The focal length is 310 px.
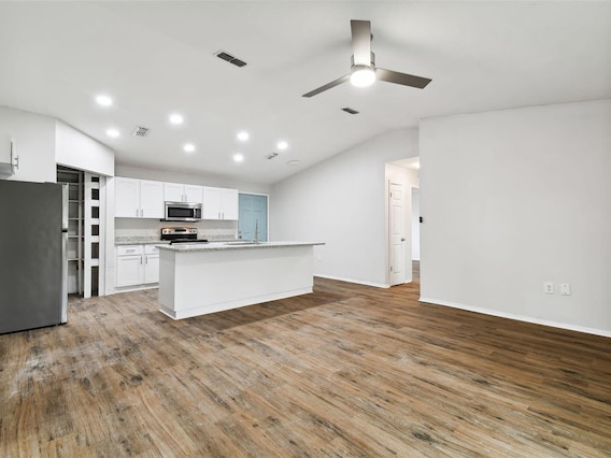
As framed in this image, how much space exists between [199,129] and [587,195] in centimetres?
526

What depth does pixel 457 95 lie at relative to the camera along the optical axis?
3.90 metres

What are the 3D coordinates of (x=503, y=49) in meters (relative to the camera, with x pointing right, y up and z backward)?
(1.80, 1.62, -2.85)

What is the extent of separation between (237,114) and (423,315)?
3.87 meters

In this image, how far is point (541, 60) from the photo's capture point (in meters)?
2.94

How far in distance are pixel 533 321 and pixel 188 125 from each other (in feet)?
17.9

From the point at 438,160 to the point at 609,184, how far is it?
6.35ft

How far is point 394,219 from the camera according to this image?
20.6 ft

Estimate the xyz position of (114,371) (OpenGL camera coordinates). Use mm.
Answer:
(-1563, -1166, -2570)

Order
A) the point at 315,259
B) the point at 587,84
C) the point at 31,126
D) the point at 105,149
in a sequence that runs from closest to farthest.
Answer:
the point at 587,84
the point at 31,126
the point at 105,149
the point at 315,259

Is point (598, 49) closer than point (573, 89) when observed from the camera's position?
Yes

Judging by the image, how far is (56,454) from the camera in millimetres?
1631

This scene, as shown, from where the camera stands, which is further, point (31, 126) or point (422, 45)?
point (31, 126)

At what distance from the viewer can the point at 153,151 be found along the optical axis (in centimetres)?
567

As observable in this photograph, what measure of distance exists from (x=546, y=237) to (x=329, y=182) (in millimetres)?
4208

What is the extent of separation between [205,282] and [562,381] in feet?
12.5

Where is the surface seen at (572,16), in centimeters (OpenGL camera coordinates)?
(200, 159, -235)

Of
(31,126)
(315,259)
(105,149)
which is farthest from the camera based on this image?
(315,259)

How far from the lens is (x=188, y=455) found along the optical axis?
5.31 ft

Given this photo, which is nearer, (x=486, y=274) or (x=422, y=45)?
(x=422, y=45)

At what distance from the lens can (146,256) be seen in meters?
5.85

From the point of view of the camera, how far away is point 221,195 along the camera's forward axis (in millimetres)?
7273

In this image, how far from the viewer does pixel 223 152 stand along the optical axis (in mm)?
6090
